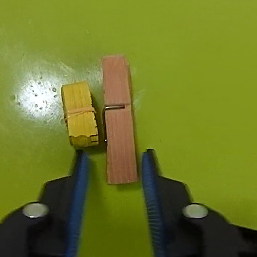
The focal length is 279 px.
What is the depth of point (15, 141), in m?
0.131
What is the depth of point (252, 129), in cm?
13.5
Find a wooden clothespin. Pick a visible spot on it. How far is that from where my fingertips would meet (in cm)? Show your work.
Where the fingertips would meet: pixel (114, 167), depth: about 12.9 cm
Wooden clothespin: pixel (118, 114), depth: about 12.1 cm
Forward = object depth - fingertip depth = 12.1 - 12.9 = -0.8 cm
Right of the fingertips: about 0.2 cm
Down from the fingertips: about -2.6 cm
Distance = sqrt(forward^2 + right^2 + down^2) = sqrt((-0.8)^2 + 0.2^2 + (-2.6)^2) = 2.7 cm
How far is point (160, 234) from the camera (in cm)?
7.3
